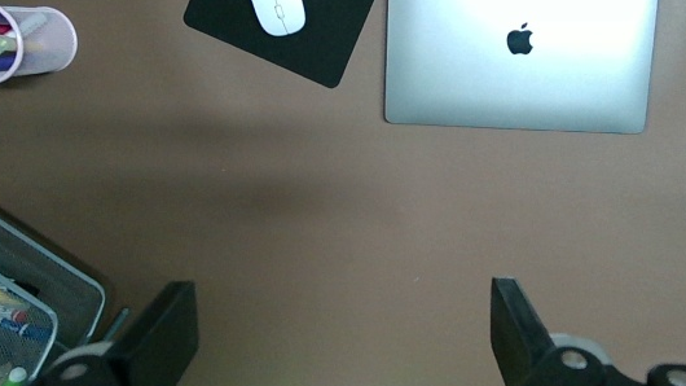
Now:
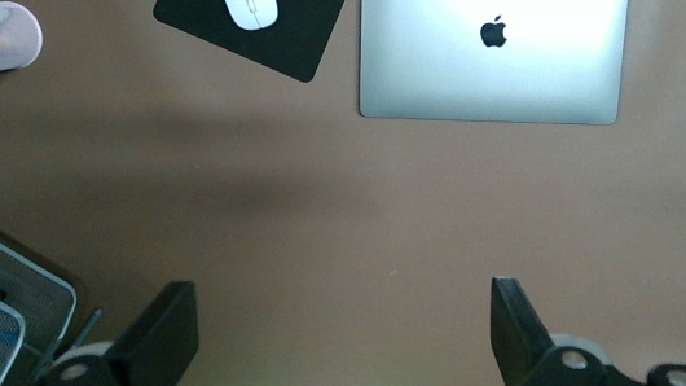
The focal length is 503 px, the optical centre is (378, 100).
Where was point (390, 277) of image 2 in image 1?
[413, 284]
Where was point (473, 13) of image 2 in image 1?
[499, 20]
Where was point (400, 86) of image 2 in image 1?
[425, 92]
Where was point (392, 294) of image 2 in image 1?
[415, 301]
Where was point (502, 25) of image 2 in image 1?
[529, 32]
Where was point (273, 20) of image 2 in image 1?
[301, 26]
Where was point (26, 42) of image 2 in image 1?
[62, 46]
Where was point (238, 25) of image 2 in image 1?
[266, 31]
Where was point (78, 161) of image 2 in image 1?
[108, 162]
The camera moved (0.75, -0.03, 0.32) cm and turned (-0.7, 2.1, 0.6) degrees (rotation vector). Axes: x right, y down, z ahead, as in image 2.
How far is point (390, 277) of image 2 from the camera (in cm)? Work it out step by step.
In image 1: (413, 284)
Lens distortion: small
With the camera's turn undone = (413, 284) rotated by (0.7, -2.1, -0.6) degrees = (396, 276)
Shift in x = 396 - 390 = 6 px, too small to triangulate
Estimated depth ≈ 63.0 cm
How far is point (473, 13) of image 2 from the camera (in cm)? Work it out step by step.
In image 1: (499, 20)
Lens distortion: small
With the camera's turn undone = (499, 20) rotated by (0.7, -2.1, -0.6) degrees = (479, 13)
Shift in x = 479 - 473 = 6 px, too small to triangulate
Estimated depth ≈ 57.4 cm
